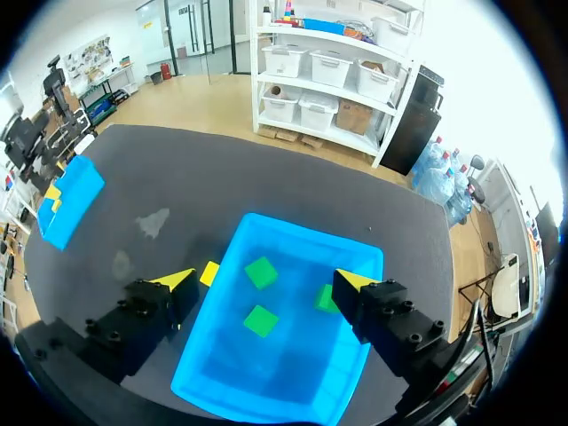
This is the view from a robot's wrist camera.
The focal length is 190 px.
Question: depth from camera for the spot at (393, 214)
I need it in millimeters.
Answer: around 300 mm

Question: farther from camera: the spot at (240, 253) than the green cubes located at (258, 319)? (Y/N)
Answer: Y

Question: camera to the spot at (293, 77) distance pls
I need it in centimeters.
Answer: around 111.0 cm

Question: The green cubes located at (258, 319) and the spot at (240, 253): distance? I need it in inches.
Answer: around 3.2 in

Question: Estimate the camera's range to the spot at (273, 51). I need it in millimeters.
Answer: around 971 mm

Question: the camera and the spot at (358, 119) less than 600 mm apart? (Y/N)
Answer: N

